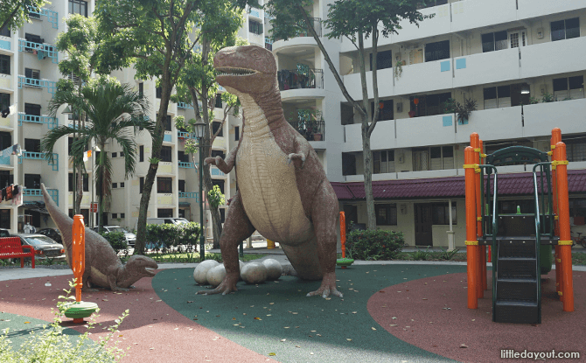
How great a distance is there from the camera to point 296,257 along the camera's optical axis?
9.26 metres

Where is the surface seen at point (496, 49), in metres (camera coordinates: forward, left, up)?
(24.03, -9.49, 6.16)

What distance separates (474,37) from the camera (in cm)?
2458

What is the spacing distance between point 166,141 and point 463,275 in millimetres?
30801

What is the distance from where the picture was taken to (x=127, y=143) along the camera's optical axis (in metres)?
15.4

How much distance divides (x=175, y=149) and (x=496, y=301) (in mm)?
34683

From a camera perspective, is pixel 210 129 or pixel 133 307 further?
pixel 210 129

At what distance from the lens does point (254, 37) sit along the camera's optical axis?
138 ft

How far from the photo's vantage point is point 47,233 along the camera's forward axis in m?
28.9

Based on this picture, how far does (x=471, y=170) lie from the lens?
7.32 m

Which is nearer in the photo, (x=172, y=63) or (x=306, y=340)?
(x=306, y=340)

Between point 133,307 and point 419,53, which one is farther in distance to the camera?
point 419,53

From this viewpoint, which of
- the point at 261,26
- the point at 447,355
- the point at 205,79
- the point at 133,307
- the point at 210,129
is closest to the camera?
the point at 447,355

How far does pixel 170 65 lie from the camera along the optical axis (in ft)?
58.2

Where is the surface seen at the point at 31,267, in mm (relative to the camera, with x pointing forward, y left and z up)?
(15383, 7823, -2560)

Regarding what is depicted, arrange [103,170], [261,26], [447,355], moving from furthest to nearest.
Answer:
[261,26]
[103,170]
[447,355]

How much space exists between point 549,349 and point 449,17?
22105 mm

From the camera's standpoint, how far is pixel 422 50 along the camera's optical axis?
25.8 meters

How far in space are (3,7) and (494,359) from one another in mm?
18122

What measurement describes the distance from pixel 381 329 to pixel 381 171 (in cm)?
2096

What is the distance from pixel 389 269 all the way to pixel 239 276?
16.3 feet

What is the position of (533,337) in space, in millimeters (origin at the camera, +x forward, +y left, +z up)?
(5430, -2531, -1641)

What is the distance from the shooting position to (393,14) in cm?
1802
